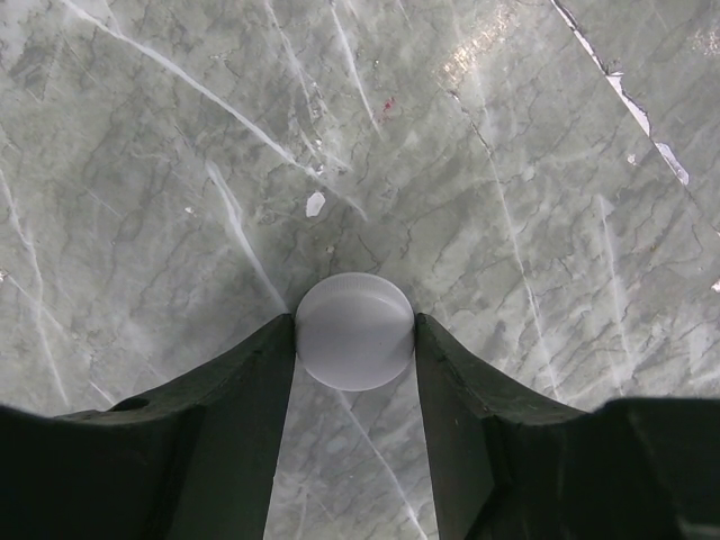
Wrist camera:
Q: distance between the spot at pixel (174, 219) and the spot at pixel (524, 191)?
(1) 10.7 centimetres
(2) 42.7 centimetres
(3) 26.9 centimetres
(4) 17.0 centimetres
=> 1
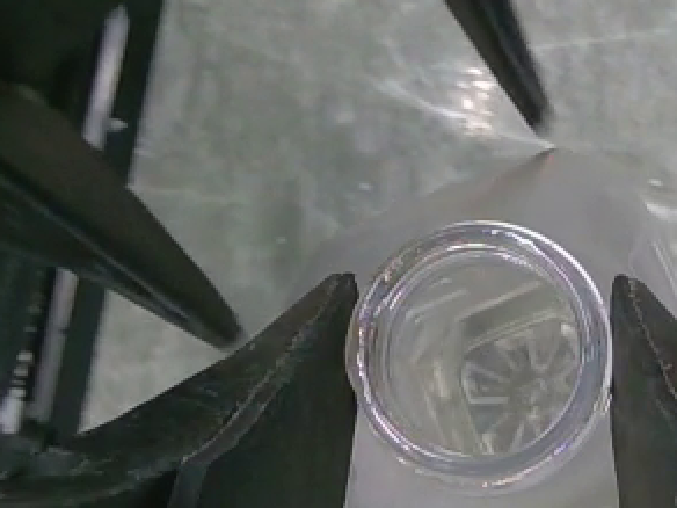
Q: distance between the spot at pixel (242, 411) and the spot at pixel (641, 416)?
(1) 4.4 centimetres
(2) 2.5 centimetres
(3) 1.4 centimetres
(4) 7.8 centimetres
=> 1
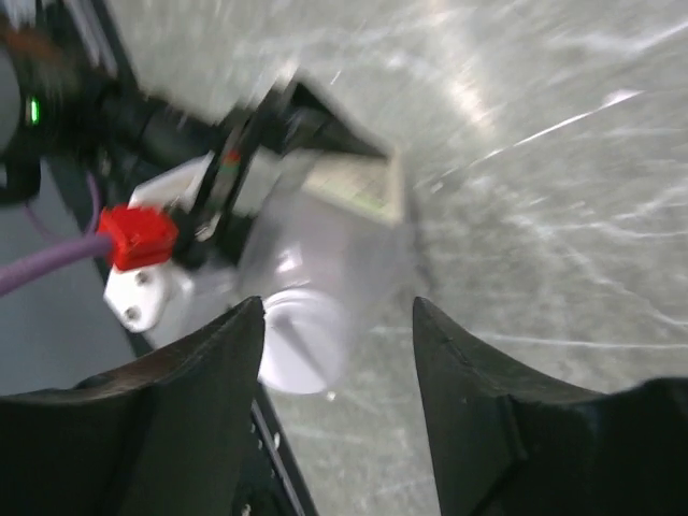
Q: distance between the spot at pixel (486, 313) and the spot at pixel (132, 95)?
(1) 16.0 centimetres
(2) 33.0 centimetres
=> 2
